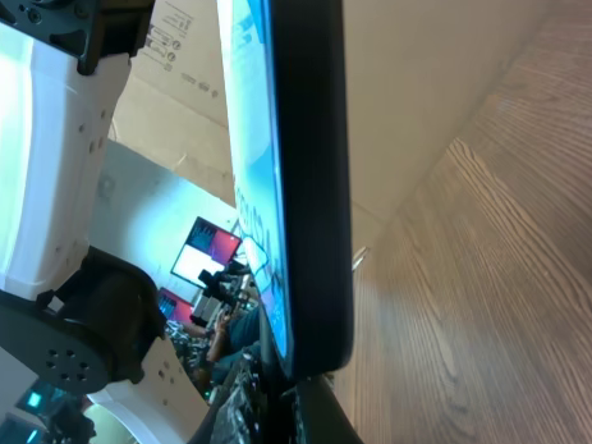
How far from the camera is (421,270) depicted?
0.65 metres

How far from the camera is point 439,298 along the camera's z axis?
1.826 feet

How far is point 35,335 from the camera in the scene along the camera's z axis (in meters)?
0.28

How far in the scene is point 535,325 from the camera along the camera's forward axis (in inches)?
15.24

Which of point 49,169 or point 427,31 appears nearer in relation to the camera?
point 49,169

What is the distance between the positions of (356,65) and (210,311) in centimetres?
216.0

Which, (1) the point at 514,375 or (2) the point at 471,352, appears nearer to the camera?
(1) the point at 514,375

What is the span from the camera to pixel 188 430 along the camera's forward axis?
1.172ft

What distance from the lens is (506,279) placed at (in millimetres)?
456

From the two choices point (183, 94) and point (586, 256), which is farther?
point (183, 94)

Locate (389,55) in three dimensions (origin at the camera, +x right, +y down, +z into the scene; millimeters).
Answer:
(169, -303, 755)

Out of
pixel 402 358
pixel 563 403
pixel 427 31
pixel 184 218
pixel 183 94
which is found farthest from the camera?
pixel 184 218

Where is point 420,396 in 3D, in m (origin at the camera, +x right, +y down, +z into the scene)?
(0.144, 0.203, 0.486)

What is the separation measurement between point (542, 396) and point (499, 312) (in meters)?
0.11

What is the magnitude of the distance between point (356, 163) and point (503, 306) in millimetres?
465

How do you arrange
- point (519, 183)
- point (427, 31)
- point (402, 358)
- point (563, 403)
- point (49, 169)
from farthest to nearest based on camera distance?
point (427, 31) > point (402, 358) > point (519, 183) > point (563, 403) > point (49, 169)

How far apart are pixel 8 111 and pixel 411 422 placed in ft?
1.58

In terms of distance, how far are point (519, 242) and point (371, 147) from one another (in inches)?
16.16

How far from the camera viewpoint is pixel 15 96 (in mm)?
221

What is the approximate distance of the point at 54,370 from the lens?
0.968 feet

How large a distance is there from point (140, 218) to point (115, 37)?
390.5 centimetres

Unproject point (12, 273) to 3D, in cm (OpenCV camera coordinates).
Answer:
(-19.2, 3.5, 27.5)

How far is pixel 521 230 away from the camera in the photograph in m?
0.48
